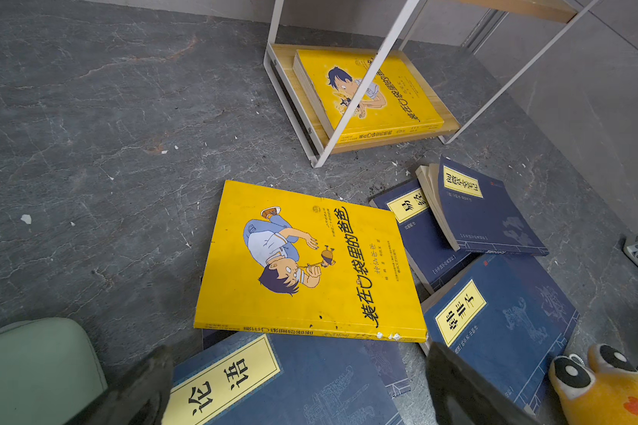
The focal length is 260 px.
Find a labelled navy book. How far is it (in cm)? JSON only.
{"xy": [478, 215], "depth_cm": 36.9}
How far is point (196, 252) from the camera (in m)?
0.255
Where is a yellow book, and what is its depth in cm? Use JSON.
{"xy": [307, 271], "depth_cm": 25.0}
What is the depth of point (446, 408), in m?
0.085
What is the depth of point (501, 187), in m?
0.437
